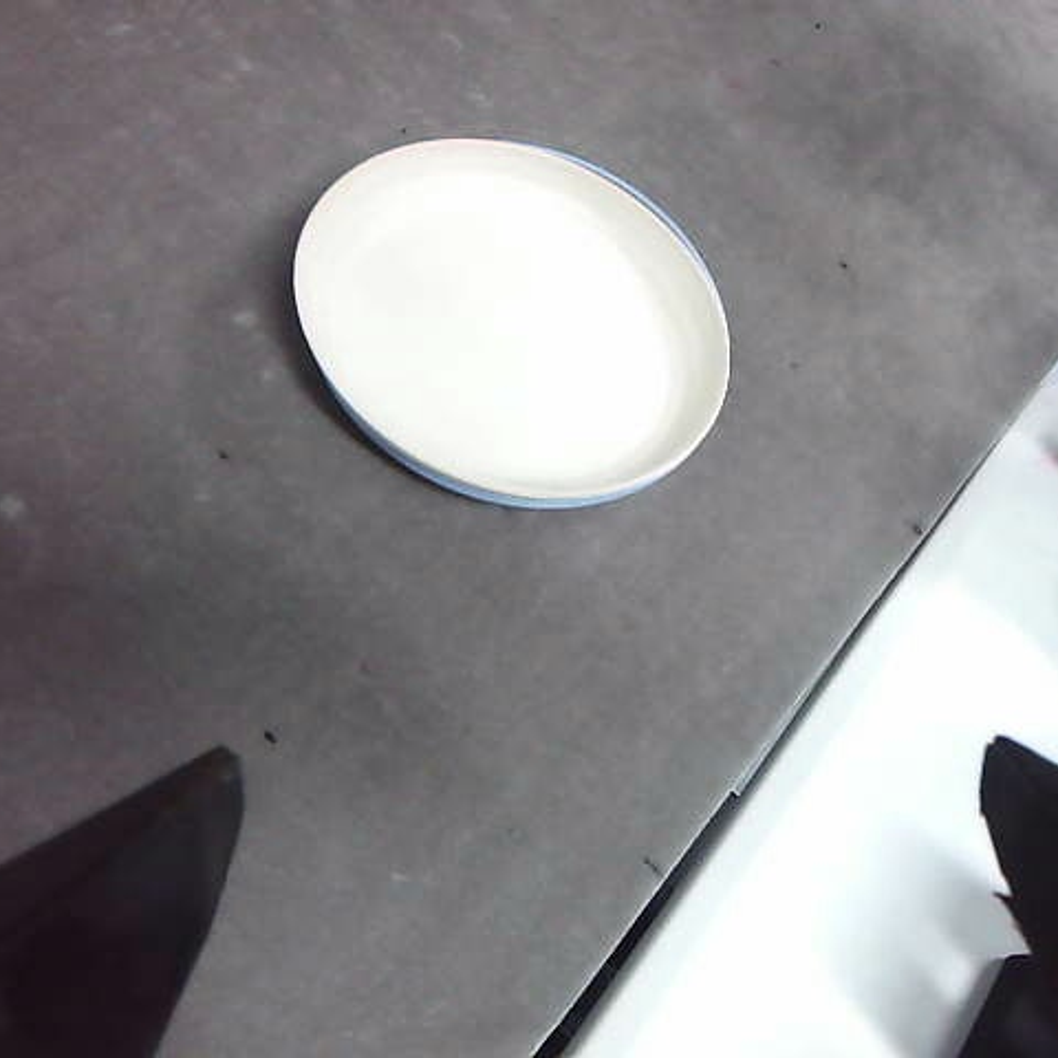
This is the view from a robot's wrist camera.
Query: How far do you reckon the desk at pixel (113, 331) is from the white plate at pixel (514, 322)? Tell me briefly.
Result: Somewhere around 6.9 in.
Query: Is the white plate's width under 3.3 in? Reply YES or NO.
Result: NO.
